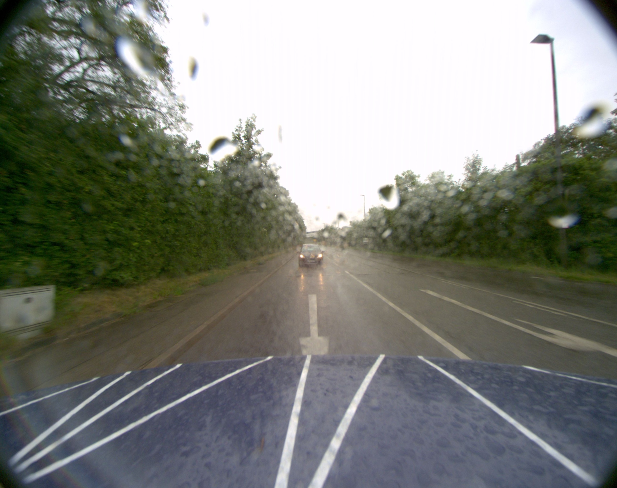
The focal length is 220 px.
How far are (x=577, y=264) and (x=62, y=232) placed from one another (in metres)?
17.4

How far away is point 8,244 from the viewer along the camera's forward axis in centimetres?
381

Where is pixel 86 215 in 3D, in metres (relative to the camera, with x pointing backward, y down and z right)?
(-5.13, -0.73, -5.29)

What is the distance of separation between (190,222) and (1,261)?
17.5 feet

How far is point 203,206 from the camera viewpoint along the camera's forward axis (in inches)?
407

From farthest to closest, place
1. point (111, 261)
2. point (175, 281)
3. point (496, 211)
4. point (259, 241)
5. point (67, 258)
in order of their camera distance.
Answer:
1. point (259, 241)
2. point (496, 211)
3. point (175, 281)
4. point (111, 261)
5. point (67, 258)

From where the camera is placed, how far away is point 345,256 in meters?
22.8

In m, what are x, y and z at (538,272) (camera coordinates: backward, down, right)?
(-9.20, 1.10, 9.72)

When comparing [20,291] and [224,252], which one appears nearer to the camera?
[20,291]

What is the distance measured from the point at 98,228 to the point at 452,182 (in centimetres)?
2507

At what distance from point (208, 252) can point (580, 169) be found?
16321 mm

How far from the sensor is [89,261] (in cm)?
507

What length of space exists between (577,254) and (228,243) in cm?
1728

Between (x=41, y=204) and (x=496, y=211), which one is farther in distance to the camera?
(x=496, y=211)

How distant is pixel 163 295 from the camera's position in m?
6.85

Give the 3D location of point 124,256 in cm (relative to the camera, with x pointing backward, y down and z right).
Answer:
(-598, 29, -511)

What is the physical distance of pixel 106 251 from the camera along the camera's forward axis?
569 cm

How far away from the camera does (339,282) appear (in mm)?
8690

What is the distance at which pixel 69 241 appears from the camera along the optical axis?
184 inches

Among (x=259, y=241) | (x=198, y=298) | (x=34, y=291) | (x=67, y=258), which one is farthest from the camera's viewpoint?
(x=259, y=241)

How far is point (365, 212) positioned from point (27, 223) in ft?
128

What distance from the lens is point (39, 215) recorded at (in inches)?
167

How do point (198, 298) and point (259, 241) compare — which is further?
point (259, 241)
